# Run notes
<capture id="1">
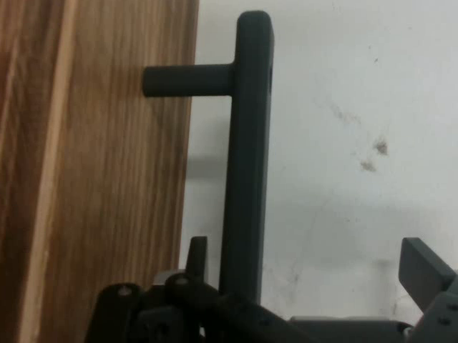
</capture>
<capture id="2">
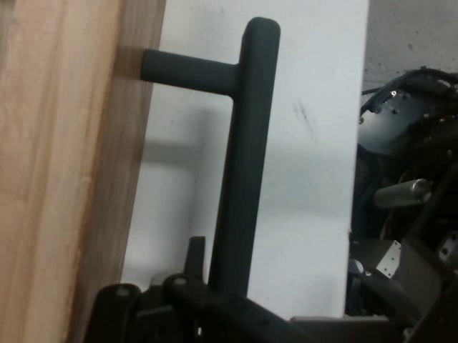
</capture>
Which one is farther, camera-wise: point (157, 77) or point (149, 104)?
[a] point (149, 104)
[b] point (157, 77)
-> a
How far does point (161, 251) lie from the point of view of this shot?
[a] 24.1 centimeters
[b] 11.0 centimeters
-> a
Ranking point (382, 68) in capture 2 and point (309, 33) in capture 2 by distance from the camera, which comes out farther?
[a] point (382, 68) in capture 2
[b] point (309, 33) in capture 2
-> a
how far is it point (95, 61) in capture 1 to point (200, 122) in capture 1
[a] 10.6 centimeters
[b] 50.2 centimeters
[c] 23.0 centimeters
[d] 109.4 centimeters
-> a
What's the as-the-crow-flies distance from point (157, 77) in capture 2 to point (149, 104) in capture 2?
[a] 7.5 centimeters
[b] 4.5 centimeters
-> a
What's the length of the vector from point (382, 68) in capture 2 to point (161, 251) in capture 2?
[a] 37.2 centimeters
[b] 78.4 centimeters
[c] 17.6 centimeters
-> b
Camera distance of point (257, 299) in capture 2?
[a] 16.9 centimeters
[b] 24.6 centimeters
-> b
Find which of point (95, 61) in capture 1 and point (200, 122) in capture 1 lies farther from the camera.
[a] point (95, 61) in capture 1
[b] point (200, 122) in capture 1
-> b
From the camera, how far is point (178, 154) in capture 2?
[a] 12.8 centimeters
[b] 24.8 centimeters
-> b
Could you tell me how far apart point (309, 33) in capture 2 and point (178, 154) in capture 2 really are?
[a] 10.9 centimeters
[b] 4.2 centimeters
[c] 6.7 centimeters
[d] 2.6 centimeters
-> a
